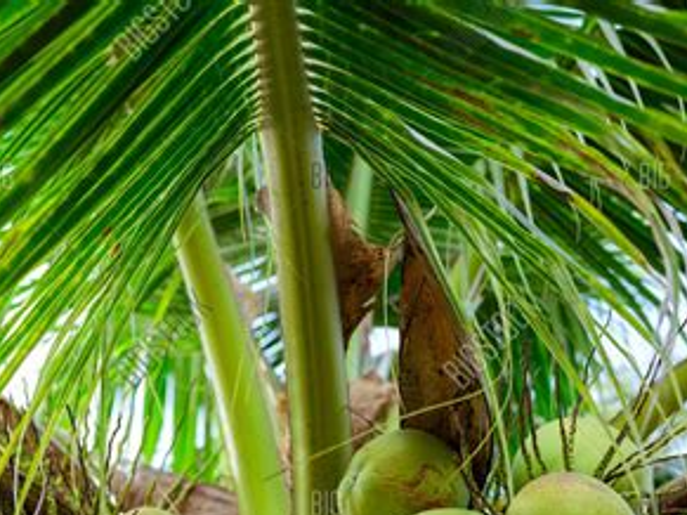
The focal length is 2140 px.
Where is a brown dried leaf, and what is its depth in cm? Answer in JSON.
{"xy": [440, 360], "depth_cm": 313.0}
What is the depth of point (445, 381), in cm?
314.4
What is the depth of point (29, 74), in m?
2.693
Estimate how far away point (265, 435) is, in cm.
396.7
